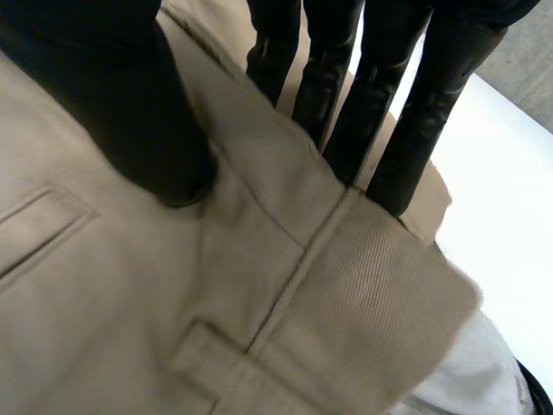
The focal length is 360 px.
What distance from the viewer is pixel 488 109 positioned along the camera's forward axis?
0.436 m

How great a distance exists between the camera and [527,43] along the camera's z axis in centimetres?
50.1

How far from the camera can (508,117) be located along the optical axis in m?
0.446

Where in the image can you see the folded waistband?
(289, 292)

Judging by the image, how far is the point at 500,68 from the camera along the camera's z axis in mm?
531

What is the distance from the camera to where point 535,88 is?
0.504 metres

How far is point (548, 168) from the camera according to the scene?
0.378m

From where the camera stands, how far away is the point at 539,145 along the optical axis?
0.423 meters
